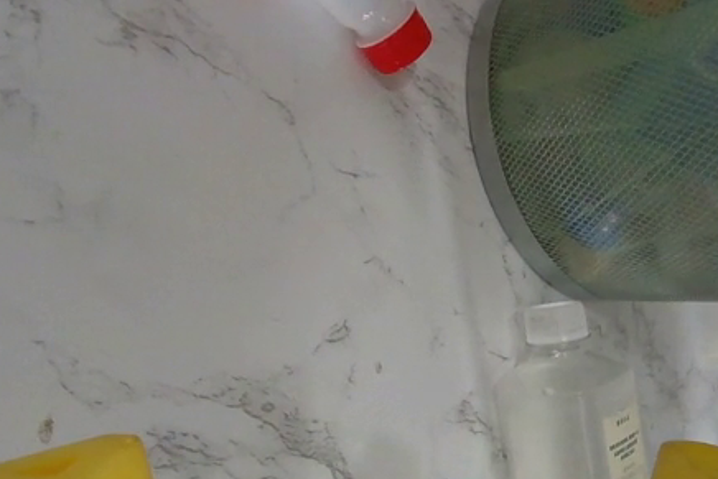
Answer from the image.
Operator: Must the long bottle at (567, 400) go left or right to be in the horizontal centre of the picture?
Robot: Left
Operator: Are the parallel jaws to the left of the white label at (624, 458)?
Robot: Yes
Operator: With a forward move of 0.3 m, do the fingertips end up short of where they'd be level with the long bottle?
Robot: No
